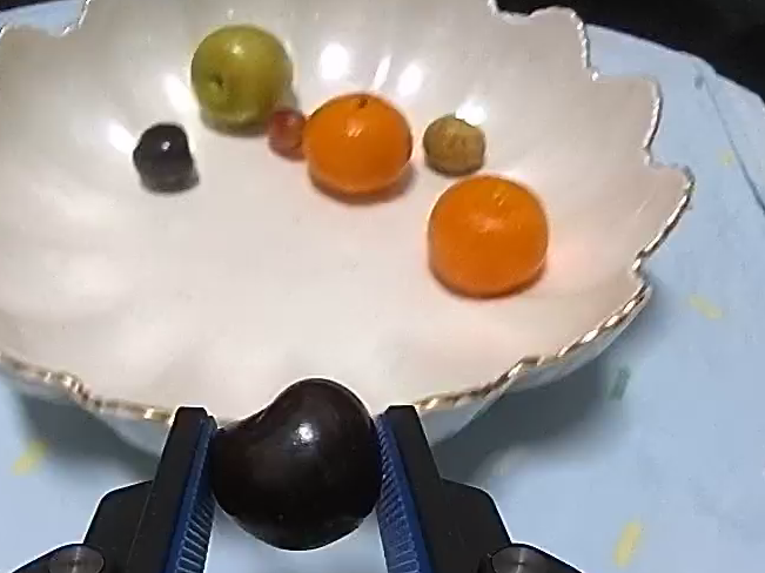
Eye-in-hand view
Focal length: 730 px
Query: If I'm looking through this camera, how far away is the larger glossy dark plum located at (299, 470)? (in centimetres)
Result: 10.8 centimetres
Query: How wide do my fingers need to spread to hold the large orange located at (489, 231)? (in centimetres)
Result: 4.3 centimetres
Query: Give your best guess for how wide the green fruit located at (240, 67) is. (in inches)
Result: 1.8 inches
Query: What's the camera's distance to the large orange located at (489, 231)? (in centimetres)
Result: 24.3 centimetres
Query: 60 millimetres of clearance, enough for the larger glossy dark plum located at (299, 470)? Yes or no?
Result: Yes
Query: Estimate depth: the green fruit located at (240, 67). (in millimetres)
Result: 320 millimetres
